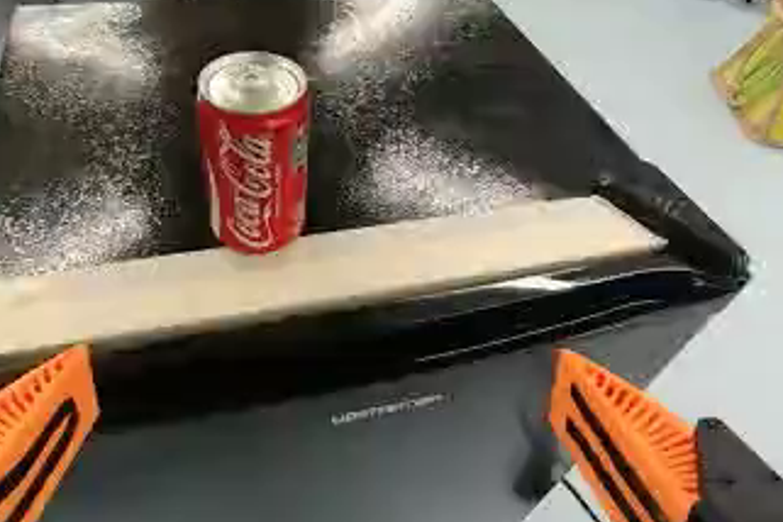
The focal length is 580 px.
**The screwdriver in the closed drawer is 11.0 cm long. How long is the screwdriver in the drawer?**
11.0 cm

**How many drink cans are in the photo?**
There is one drink can.

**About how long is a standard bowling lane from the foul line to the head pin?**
A standard bowling lane is about 18.3 metres (60 feet) from the foul line to the head pin.

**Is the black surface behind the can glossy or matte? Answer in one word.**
Glossy

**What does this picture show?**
A red drink can stands beside a pale strip on a shiny black surface, with two orange gripper fingers in the foreground.

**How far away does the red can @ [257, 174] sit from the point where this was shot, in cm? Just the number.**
30.2

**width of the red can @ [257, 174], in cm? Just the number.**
5.3

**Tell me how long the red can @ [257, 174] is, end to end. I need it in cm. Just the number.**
11.2

